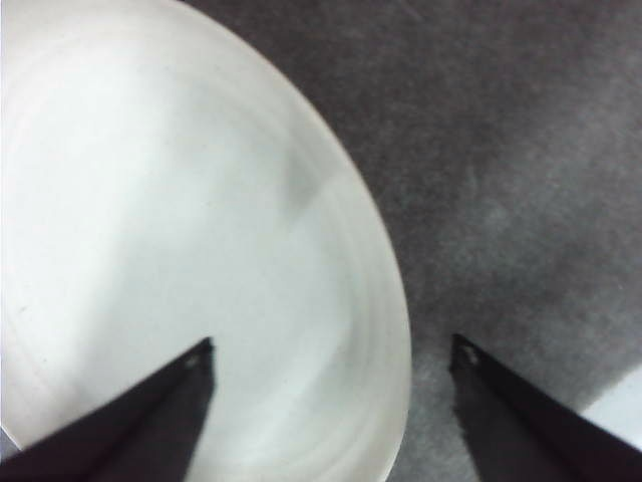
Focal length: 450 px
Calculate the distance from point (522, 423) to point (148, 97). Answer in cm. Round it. From point (522, 423) to point (148, 97) it is 14 centimeters.
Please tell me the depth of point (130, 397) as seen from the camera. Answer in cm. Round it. Point (130, 397) appears at a camera distance of 9 centimeters.
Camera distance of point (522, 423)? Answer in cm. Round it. Measured from the camera, point (522, 423) is 8 centimeters away.
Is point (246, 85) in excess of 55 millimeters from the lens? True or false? True
